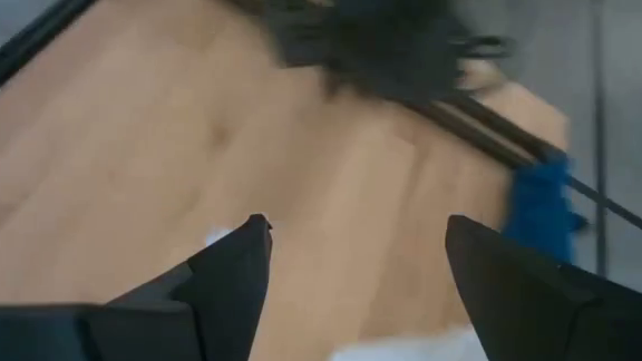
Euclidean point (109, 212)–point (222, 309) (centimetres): 35.0
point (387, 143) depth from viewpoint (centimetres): 51.9
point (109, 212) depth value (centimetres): 36.7
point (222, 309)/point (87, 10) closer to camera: point (222, 309)
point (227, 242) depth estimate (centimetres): 8.6
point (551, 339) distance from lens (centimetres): 6.5
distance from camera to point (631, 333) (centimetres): 5.1
